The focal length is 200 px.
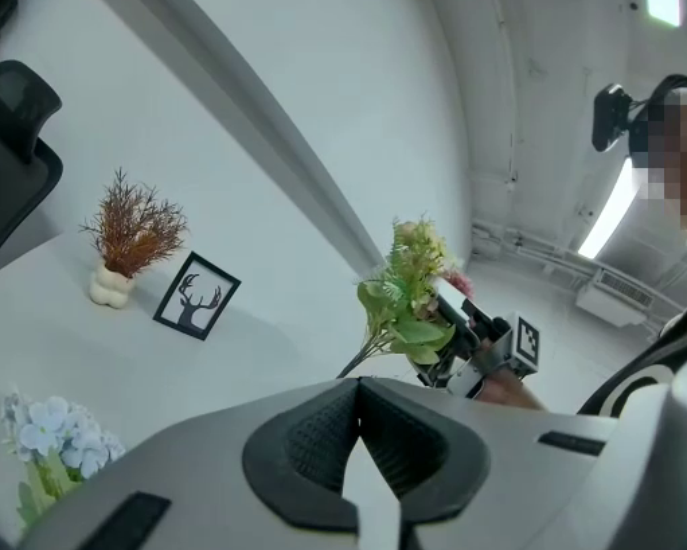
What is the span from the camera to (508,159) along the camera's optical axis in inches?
57.64

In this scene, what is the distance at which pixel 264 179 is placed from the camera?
0.790 metres

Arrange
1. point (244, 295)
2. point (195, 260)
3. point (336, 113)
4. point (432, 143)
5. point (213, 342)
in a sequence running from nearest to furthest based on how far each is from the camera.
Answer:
point (195, 260)
point (213, 342)
point (336, 113)
point (244, 295)
point (432, 143)

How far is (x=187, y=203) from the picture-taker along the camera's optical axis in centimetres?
62.6

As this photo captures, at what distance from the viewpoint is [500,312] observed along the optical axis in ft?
7.932

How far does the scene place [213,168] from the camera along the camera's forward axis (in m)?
0.645

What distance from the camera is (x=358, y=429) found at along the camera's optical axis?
0.311ft

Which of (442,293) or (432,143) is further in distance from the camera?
(432,143)

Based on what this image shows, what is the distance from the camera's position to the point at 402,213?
1.261 m

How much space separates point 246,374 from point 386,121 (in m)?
1.249

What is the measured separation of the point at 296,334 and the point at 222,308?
0.754 m

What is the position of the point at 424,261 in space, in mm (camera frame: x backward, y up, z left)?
(-253, 18, -105)

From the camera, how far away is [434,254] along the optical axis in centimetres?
25.6

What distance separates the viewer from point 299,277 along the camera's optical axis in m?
1.087

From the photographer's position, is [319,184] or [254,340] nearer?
[254,340]

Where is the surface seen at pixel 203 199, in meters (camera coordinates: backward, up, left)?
(-0.662, 0.283, 0.523)

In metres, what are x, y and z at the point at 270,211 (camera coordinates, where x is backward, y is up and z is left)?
(-0.860, 0.280, 0.321)

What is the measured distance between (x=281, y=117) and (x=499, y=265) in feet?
11.318

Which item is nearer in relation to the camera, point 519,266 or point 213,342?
point 213,342

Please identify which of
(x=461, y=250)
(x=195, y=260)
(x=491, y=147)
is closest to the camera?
(x=195, y=260)

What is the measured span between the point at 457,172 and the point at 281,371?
2.102 meters

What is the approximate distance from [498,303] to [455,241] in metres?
1.310

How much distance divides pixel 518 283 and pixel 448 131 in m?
2.508
